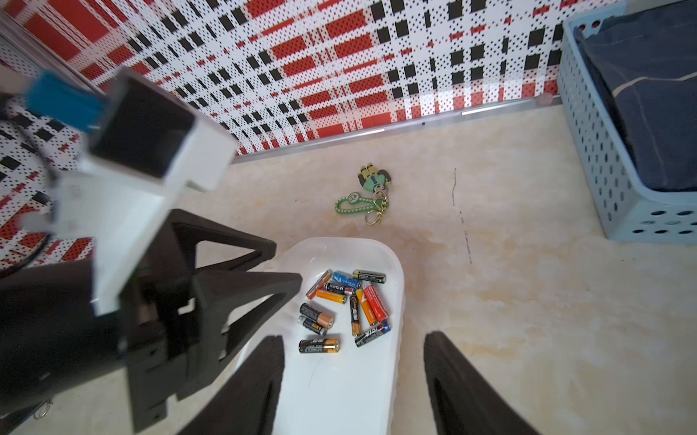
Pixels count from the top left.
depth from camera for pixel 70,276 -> About 0.112 m.
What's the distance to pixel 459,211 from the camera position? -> 0.332 m from the camera.
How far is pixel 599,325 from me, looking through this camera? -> Looks like 0.219 m.
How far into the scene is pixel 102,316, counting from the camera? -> Somewhere near 0.113 m.
